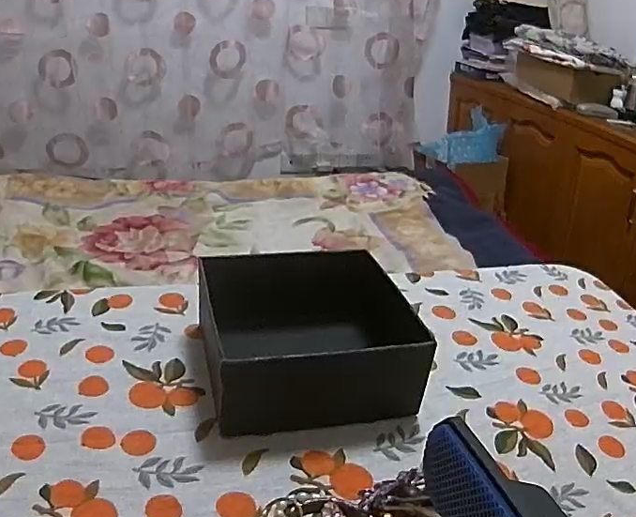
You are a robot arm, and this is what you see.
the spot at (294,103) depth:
2.25 m
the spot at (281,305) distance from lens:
0.44 m
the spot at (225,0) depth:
2.01 m
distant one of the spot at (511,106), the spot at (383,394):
The spot at (511,106)
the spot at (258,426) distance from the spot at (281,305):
0.12 m
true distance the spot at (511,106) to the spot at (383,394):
1.96 m
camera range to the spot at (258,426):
0.33 m
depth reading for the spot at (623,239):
1.56 m
